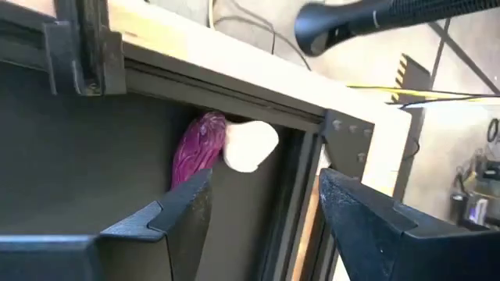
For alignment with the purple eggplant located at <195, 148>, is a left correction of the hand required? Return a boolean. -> true
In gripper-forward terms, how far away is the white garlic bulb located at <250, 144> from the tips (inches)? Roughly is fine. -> approximately 2 inches
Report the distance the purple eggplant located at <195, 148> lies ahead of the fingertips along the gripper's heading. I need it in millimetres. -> approximately 45 millimetres
